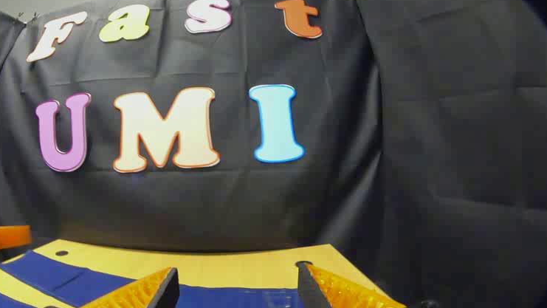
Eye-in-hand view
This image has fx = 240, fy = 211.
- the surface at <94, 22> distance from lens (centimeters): 65.1
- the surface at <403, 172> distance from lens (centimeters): 82.2
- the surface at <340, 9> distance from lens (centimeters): 93.1
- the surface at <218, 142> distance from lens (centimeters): 74.9
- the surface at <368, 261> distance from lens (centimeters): 87.9
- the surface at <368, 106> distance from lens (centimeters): 90.7
